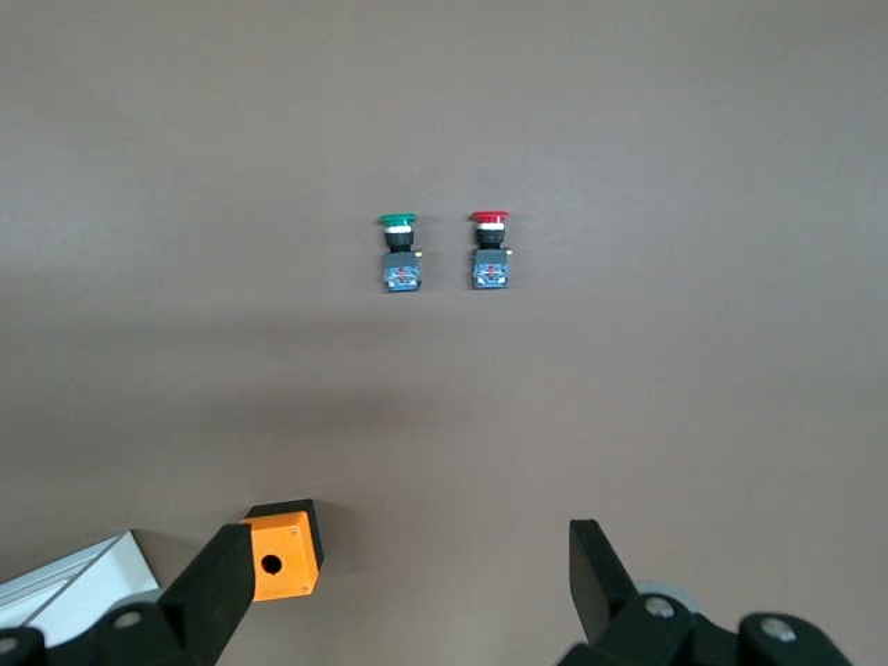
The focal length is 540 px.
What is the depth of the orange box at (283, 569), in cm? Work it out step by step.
Actual size ≈ 8.7 cm
Opposite edges: (277, 515), (287, 599)
Size in the image = √((287 − 277)² + (599 − 515)²) = 85 px
Depth = focal length × actual size / size in the image = 540 × 8.7 / 85 = 55.3 cm
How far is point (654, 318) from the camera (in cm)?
58.3
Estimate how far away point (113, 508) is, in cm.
61.0
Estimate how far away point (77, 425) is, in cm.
59.5
